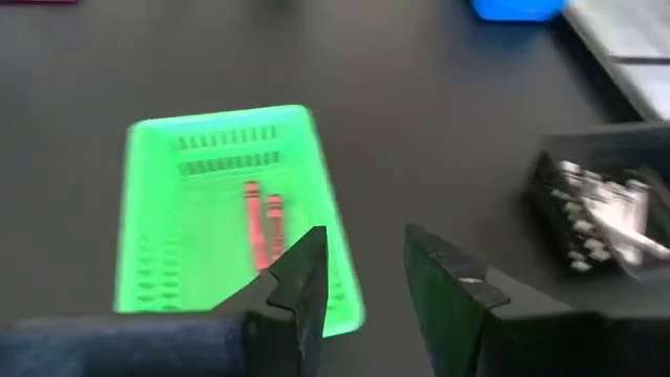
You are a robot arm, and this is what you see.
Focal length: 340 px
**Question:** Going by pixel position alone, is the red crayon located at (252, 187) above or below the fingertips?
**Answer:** above

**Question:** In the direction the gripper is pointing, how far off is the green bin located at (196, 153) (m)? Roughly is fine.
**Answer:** 0.14

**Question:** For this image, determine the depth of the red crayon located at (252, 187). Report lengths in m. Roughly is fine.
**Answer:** 0.25

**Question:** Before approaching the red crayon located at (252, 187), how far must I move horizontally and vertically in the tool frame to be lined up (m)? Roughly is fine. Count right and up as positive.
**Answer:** -0.07, -0.03

